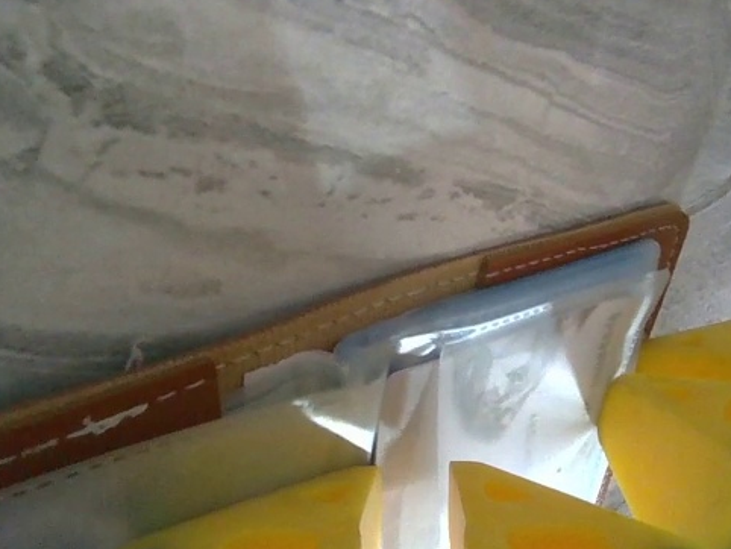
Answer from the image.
For this image, determine the depth of the card at (505,381). about 9.8 cm
In this photo, does the spot at pixel (351,211) lie less than 14 cm from the point the shot was taken from? yes
Give the depth of the sleeve at (419,408) relative to the camera. about 8.9 cm
